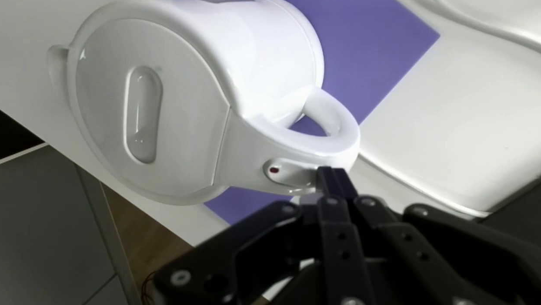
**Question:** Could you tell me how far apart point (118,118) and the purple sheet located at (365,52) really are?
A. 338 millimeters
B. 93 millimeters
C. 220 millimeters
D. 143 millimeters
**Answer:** C

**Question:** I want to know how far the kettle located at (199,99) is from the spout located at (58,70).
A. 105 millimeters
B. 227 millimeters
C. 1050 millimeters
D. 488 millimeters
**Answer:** A

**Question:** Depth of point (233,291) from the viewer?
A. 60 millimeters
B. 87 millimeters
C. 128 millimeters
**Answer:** B

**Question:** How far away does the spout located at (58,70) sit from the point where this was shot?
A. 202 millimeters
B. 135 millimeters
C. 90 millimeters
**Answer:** A

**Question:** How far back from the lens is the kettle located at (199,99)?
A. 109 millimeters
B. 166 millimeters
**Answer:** B

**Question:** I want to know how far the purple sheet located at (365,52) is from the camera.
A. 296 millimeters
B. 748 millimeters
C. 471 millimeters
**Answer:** A

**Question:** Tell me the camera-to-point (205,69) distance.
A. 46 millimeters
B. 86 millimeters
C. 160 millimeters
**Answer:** C

